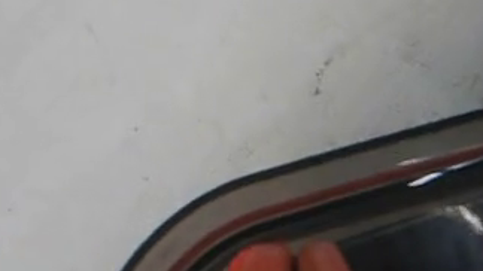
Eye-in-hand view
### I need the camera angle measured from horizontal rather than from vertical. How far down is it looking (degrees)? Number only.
73

